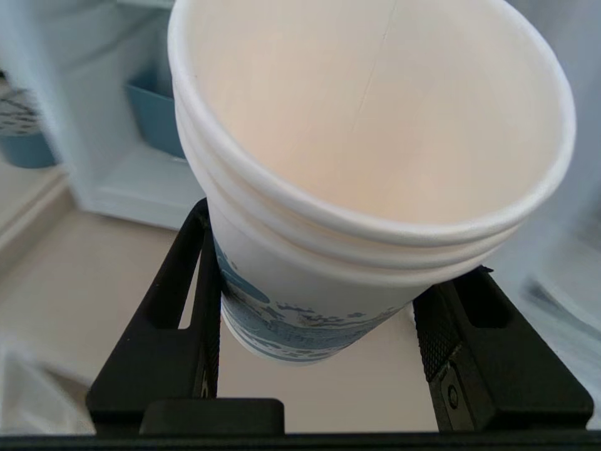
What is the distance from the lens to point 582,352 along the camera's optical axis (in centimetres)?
29.9

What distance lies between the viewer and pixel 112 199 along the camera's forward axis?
41.0 cm

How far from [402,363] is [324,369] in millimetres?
67

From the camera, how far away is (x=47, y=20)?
301 millimetres

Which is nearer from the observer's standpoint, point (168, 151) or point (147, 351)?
point (147, 351)

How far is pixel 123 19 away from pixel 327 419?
1.290 feet

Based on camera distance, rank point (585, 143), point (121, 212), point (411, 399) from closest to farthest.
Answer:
point (585, 143) < point (411, 399) < point (121, 212)

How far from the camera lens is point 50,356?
340mm

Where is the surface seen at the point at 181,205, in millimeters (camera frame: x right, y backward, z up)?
(-118, -397, 20)

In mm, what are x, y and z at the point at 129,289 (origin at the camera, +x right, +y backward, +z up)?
(-166, -386, -61)

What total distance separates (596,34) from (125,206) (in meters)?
0.390

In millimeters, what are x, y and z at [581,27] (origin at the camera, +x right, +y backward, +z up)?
(119, -179, 84)

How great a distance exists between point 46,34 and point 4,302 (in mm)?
244

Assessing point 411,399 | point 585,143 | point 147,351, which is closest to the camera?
point 147,351

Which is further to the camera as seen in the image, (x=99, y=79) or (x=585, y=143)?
(x=99, y=79)

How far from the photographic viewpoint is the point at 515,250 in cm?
26.6

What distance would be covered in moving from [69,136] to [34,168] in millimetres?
183

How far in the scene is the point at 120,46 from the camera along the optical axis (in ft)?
1.234

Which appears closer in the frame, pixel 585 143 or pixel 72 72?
pixel 585 143

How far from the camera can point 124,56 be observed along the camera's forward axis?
38.3 cm

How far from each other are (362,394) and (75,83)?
0.357 meters

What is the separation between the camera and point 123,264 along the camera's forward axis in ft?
1.328

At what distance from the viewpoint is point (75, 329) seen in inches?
14.00
